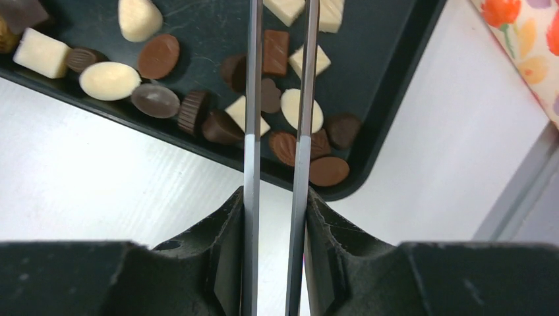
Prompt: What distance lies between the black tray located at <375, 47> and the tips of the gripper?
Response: 172 mm.

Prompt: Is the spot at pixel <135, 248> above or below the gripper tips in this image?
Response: Below.

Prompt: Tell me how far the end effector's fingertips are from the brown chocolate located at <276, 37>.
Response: 132 mm.

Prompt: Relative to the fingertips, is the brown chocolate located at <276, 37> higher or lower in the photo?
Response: Higher.

